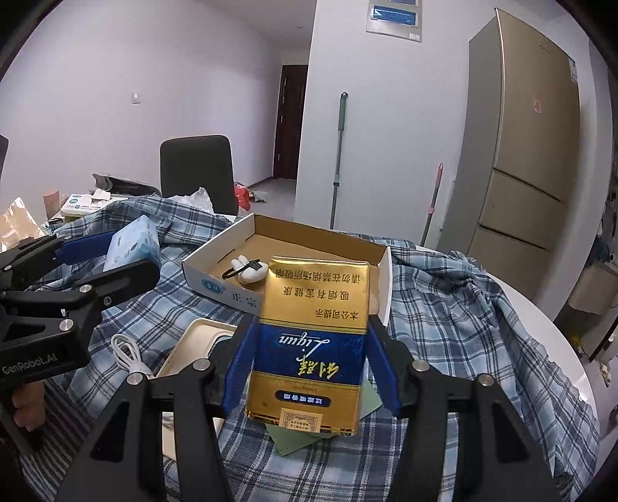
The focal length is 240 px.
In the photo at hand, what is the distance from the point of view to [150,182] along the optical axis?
1.610 meters

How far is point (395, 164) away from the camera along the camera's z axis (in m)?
1.221

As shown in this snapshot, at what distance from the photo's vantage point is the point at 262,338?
111 mm

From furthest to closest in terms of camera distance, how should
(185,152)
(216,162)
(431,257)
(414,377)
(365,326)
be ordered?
(216,162)
(185,152)
(431,257)
(365,326)
(414,377)

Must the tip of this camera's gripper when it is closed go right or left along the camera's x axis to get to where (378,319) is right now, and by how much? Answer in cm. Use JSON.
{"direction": "right", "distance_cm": 3.4}

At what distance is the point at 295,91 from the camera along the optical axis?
10.903 ft

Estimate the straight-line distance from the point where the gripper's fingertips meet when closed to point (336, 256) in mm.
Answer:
268

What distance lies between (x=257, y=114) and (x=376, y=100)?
257.3 cm

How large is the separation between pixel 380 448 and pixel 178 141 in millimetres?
1188

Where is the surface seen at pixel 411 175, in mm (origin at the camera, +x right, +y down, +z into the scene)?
(596, -474, 1224)

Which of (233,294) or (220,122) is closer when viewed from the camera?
(233,294)

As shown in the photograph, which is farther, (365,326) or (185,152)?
(185,152)

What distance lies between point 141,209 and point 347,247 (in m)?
0.355

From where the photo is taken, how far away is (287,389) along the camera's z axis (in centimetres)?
10.0

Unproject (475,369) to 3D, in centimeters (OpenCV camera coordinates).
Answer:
(19.0, 12.7, 19.8)

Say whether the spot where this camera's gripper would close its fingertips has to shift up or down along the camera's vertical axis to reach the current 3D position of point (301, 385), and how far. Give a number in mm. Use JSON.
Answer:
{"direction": "down", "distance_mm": 23}

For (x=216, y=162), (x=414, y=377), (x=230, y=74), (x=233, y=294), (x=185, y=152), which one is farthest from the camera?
(x=230, y=74)

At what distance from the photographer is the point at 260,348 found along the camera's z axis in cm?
10.9

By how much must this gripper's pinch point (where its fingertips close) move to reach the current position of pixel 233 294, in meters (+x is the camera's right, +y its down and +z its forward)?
(-0.082, 0.004, 0.120)

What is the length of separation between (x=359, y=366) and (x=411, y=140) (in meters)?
1.373

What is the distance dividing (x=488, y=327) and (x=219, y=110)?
291.3 cm

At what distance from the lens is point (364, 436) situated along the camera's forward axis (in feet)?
0.483

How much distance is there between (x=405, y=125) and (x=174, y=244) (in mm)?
1293

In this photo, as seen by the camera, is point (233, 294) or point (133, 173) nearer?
point (233, 294)

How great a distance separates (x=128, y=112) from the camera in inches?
43.92

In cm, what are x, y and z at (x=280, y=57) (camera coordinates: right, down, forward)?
(-48.0, -344.5, 298.2)

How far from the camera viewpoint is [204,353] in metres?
0.202
